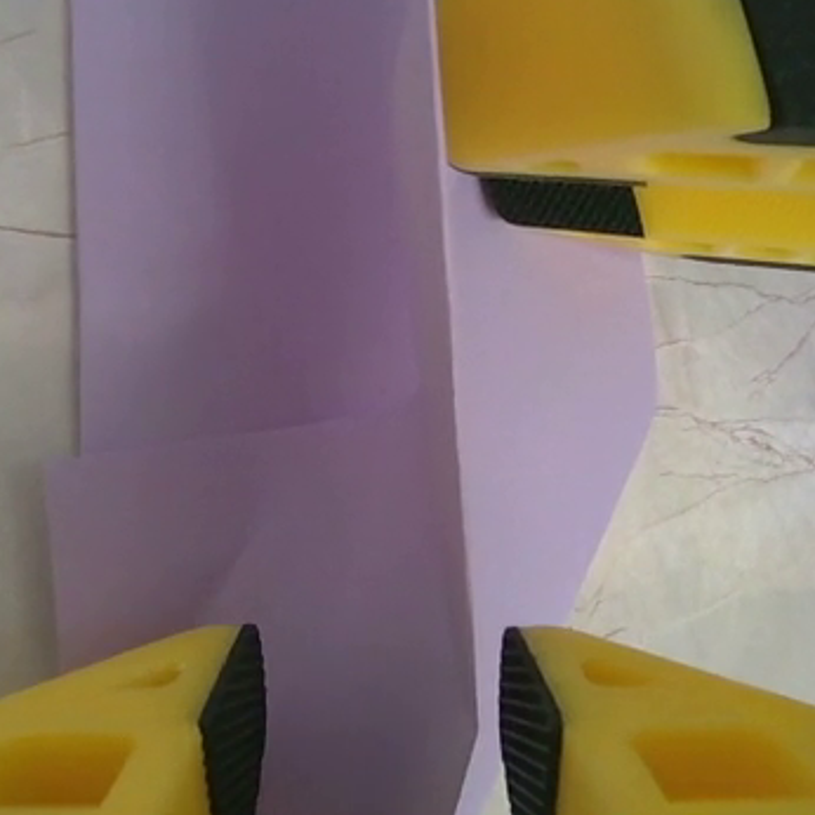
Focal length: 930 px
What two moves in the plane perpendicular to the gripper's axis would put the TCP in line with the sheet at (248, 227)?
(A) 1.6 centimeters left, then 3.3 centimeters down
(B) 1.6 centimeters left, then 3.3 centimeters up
(B)
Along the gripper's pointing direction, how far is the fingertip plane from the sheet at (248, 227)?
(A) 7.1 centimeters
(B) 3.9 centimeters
(B)
